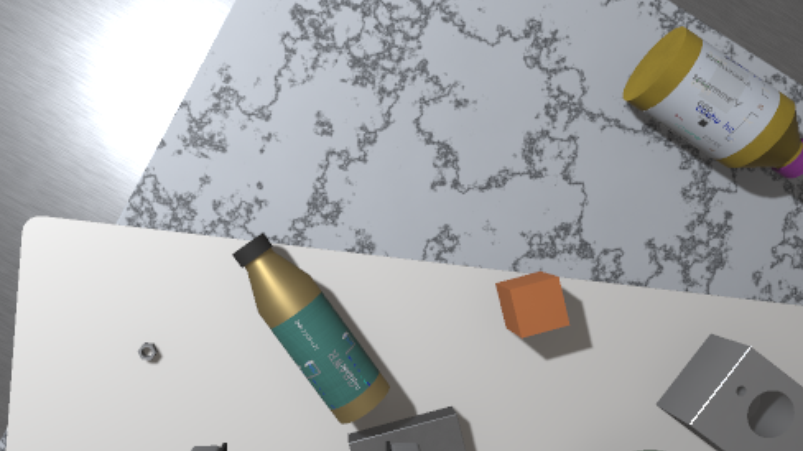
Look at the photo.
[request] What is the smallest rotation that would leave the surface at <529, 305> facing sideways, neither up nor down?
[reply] 90°
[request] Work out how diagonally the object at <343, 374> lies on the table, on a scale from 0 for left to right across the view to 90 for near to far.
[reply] 55°
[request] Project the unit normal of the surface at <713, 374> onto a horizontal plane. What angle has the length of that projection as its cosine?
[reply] 0°
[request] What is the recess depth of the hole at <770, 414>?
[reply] 3.7 centimeters
